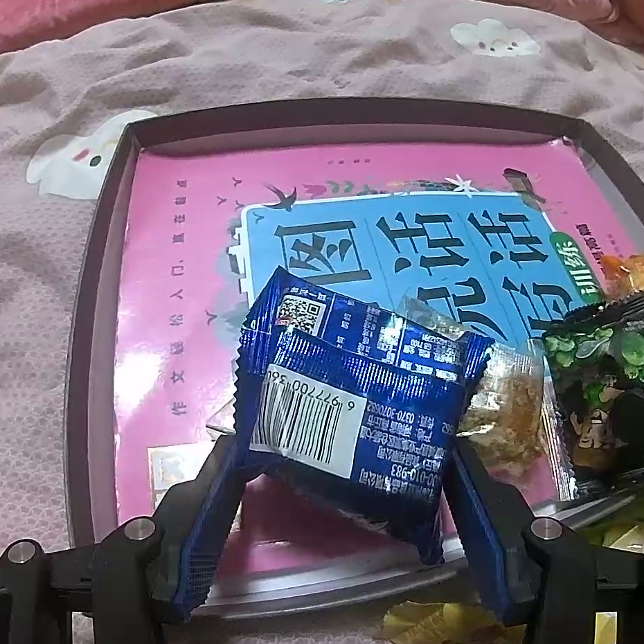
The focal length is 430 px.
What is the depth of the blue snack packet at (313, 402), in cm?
10.7
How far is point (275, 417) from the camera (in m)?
0.098
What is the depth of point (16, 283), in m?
0.157
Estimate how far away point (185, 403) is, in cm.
14.8
